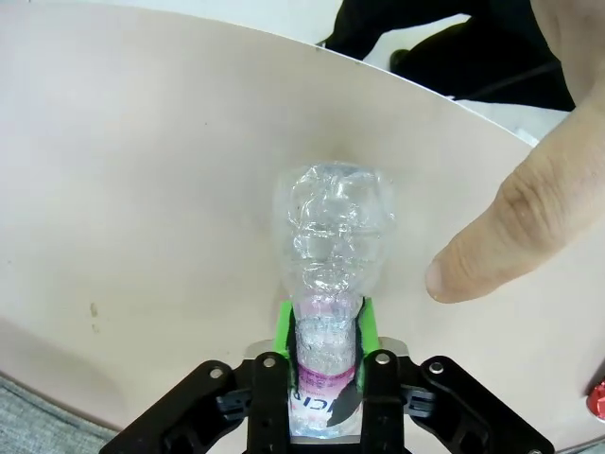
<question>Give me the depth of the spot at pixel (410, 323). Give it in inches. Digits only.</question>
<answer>7.4</answer>
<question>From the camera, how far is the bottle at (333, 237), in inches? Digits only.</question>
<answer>5.1</answer>
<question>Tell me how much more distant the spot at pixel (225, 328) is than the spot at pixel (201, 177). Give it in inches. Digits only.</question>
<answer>1.0</answer>
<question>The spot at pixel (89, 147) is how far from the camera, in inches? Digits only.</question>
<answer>5.7</answer>
